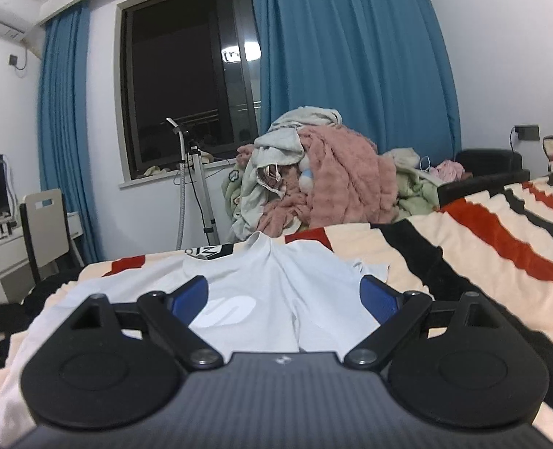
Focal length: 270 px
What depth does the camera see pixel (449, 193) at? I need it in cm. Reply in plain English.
Maybe 100.6 cm.
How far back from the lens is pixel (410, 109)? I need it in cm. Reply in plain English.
158.3 cm, roughly.
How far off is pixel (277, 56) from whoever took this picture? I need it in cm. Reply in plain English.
The camera is 146.9 cm from pixel (277, 56).
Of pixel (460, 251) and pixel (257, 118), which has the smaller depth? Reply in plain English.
Pixel (460, 251) is nearer the lens.
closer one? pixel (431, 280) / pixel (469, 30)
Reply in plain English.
It looks like pixel (431, 280) is nearer.
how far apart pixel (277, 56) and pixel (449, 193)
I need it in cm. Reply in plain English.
My estimate is 128.5 cm.
